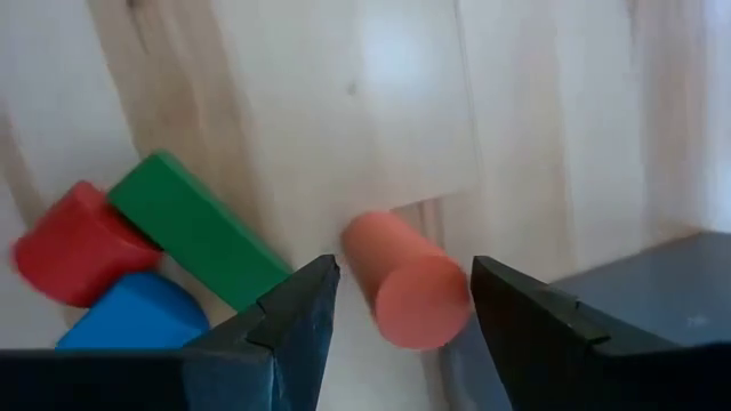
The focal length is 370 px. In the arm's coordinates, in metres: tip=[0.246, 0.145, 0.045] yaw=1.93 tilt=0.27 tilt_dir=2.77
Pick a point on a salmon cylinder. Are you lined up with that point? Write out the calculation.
Salmon cylinder: at (406, 279)
Going straight down, the gripper lands at: (406, 270)
Offset right in the image ≈ -0.001 m
Offset up in the image ≈ -0.001 m
Image right, in the arm's axes = (cos(yaw), sin(yaw)) = (cos(1.93), sin(1.93)) = (-0.352, 0.936)
Image up, in the arm's axes = (-sin(yaw), cos(yaw)) = (-0.936, -0.352)
Move = offset right * image right + offset up * image up = -0.001 * (-0.352, 0.936) + (-0.001) * (-0.936, -0.352) = (0.001, -0.001) m
Target = tip + move = (0.246, 0.145) + (0.001, -0.001) = (0.247, 0.144) m
Length of the move = sqrt(0.001^2 + (-0.001)^2) = 0.001 m
Lined up (within 0.02 m)? 0.001 < 0.02, so yes
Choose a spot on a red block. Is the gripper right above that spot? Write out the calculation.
Red block: at (69, 246)
Going straight down, the gripper lands at: (406, 270)
Offset right in the image ≈ -0.104 m
Offset up in the image ≈ 0.005 m
Image right, in the arm's axes = (cos(yaw), sin(yaw)) = (cos(1.93), sin(1.93)) = (-0.352, 0.936)
Image up, in the arm's axes = (-sin(yaw), cos(yaw)) = (-0.936, -0.352)
Move = offset right * image right + offset up * image up = -0.104 * (-0.352, 0.936) + 0.005 * (-0.936, -0.352) = (0.032, -0.099) m
Target = tip + move = (0.246, 0.145) + (0.032, -0.099) = (0.278, 0.046) m
Length of the move = sqrt(0.032^2 + (-0.099)^2) = 0.104 m
Lined up (within 0.02 m)? 0.104 >= 0.02, so no
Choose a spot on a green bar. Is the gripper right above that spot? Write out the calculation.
Green bar: at (194, 234)
Going straight down, the gripper lands at: (406, 270)
Offset right in the image ≈ -0.068 m
Offset up in the image ≈ 0.005 m
Image right, in the arm's axes = (cos(yaw), sin(yaw)) = (cos(1.93), sin(1.93)) = (-0.352, 0.936)
Image up, in the arm's axes = (-sin(yaw), cos(yaw)) = (-0.936, -0.352)
Move = offset right * image right + offset up * image up = -0.068 * (-0.352, 0.936) + 0.005 * (-0.936, -0.352) = (0.019, -0.065) m
Target = tip + move = (0.246, 0.145) + (0.019, -0.065) = (0.265, 0.080) m
Length of the move = sqrt(0.019^2 + (-0.065)^2) = 0.068 m
Lined up (within 0.02 m)? 0.068 >= 0.02, so no
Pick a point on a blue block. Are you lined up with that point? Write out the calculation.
Blue block: at (126, 314)
Going straight down, the gripper lands at: (406, 270)
Offset right in the image ≈ -0.088 m
Offset up in the image ≈ -0.019 m
Image right, in the arm's axes = (cos(yaw), sin(yaw)) = (cos(1.93), sin(1.93)) = (-0.352, 0.936)
Image up, in the arm's axes = (-sin(yaw), cos(yaw)) = (-0.936, -0.352)
Move = offset right * image right + offset up * image up = -0.088 * (-0.352, 0.936) + (-0.019) * (-0.936, -0.352) = (0.049, -0.076) m
Target = tip + move = (0.246, 0.145) + (0.049, -0.076) = (0.295, 0.069) m
Length of the move = sqrt(0.049^2 + (-0.076)^2) = 0.090 m
Lined up (within 0.02 m)? 0.090 >= 0.02, so no
